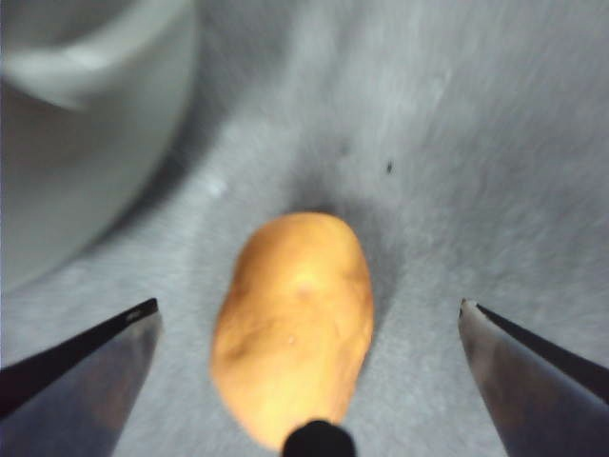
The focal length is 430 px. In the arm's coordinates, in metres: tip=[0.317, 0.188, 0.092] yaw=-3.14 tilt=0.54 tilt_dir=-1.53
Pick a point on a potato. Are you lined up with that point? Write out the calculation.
Potato: pixel (296, 319)
Spot straight below the gripper: (312, 309)
Error right in the picture ≈ -0.005 m
Error up in the picture ≈ -0.004 m
Picture right, in the arm's axes = (cos(yaw), sin(yaw)) = (cos(-3.14), sin(-3.14)) = (-1.000, -0.002)
Picture up, in the arm's axes = (-sin(yaw), cos(yaw)) = (0.002, -1.000)
Move = error right × picture right + error up × picture up = -0.005 × (-1.000, -0.002) + (-0.004) × (0.002, -1.000) = (0.005, 0.004) m
Goal = tip + move = (0.317, 0.188) + (0.005, 0.004) = (0.322, 0.192) m
Distance to move = √(0.005² + 0.004²) = 0.006 m
Lined up (within 0.02 m)? 0.006 < 0.02, so yes
